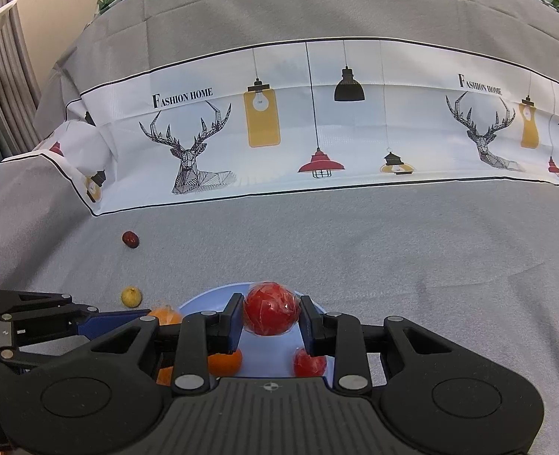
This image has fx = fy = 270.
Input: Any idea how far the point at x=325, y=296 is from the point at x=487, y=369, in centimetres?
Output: I'd say 25.0 cm.
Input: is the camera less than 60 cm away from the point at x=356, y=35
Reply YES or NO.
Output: YES
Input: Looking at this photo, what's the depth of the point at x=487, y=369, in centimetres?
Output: Estimated at 5.1 cm.
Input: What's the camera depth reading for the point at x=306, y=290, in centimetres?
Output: The camera is 30.7 cm from the point at x=306, y=290.
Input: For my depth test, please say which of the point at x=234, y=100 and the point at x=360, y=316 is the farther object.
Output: The farther one is the point at x=234, y=100.
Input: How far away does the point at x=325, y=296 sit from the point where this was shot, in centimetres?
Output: About 29.7 cm.
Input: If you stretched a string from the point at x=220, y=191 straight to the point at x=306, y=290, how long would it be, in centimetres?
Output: My estimate is 24.9 cm.
